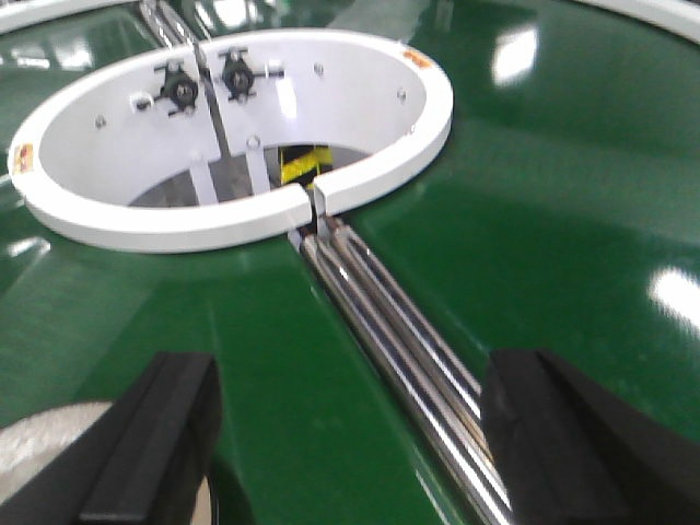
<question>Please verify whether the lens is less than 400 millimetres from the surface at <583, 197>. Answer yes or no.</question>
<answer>no</answer>
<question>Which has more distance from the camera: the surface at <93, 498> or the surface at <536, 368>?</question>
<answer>surface at <536, 368></answer>
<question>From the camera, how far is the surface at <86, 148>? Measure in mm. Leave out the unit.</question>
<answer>885</answer>
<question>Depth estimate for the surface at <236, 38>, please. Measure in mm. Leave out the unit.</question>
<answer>1029</answer>
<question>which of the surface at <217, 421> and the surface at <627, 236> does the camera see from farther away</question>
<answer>surface at <627, 236></answer>
